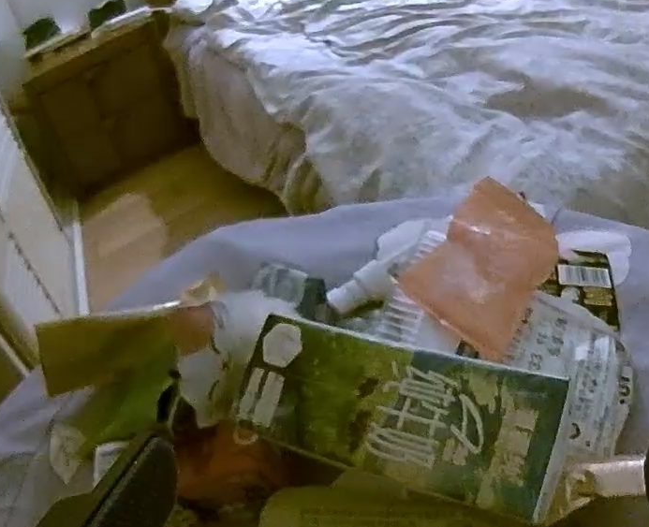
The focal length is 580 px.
The surface at 190,223 — depth?
Roughly 159.7 cm.
I'd like to know which is nearer the camera: the surface at 430,120 or the surface at 623,446.
The surface at 623,446.
Camera distance of the surface at 205,382?
Roughly 19.2 cm.
Give me the range from the camera to the surface at 327,281.
Roughly 34.9 cm.
Depth of the surface at 419,125 minus depth of the surface at 39,378?
Roughly 27.6 cm.
